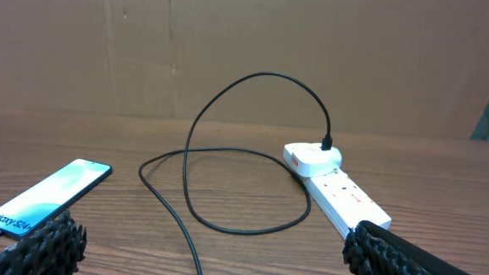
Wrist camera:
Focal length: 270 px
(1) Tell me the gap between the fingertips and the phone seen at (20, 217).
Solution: It's 353 mm.
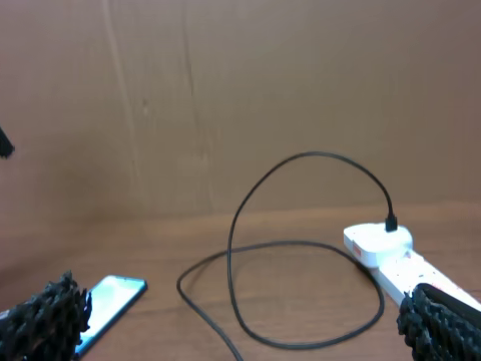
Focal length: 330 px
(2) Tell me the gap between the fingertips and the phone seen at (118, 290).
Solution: It's 411 mm.
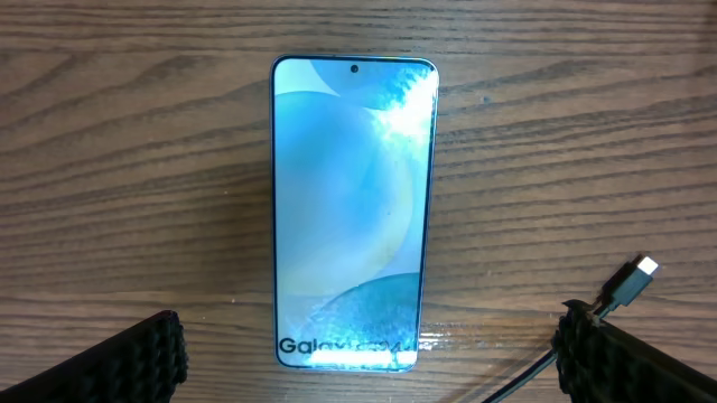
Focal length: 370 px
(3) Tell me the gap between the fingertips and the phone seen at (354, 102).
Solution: It's 103 mm.
